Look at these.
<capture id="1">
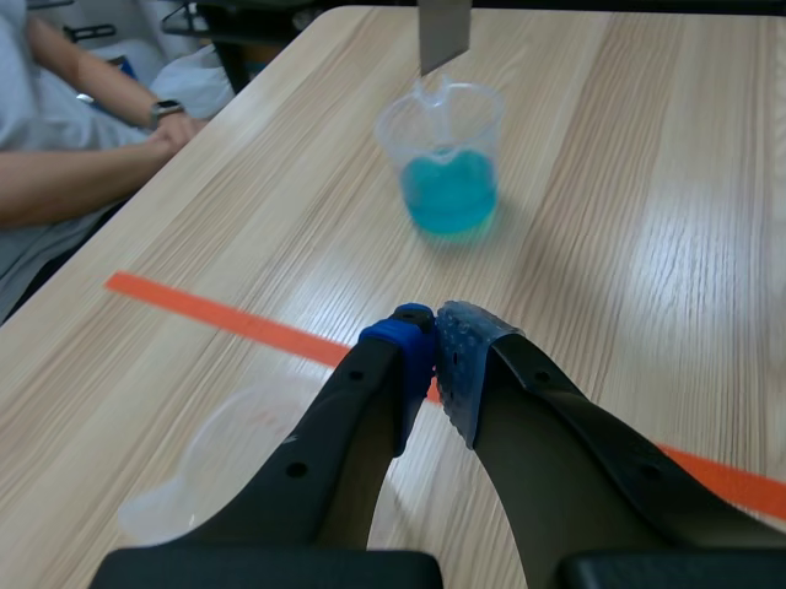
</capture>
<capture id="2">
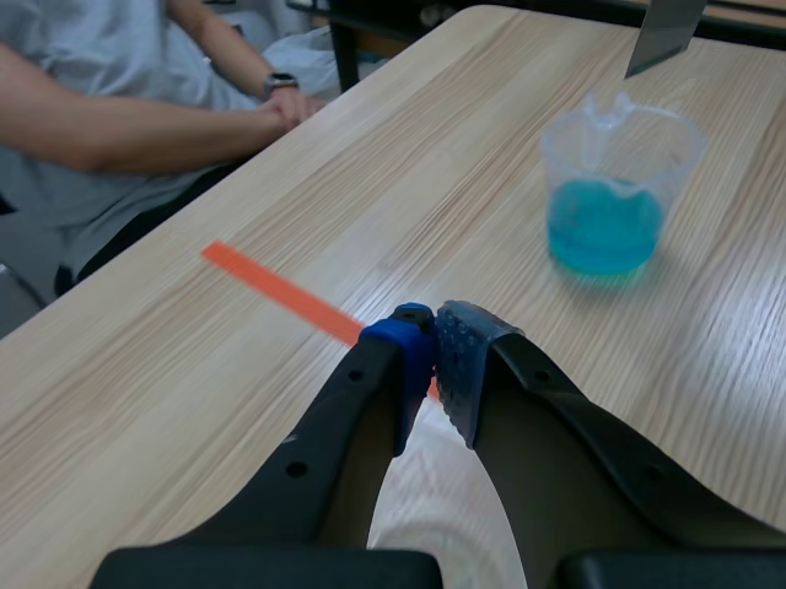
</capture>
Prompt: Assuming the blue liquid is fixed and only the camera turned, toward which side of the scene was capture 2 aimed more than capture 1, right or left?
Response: Left

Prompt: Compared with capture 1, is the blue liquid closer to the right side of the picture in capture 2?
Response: Yes

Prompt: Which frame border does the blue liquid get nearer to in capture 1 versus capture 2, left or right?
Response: Left

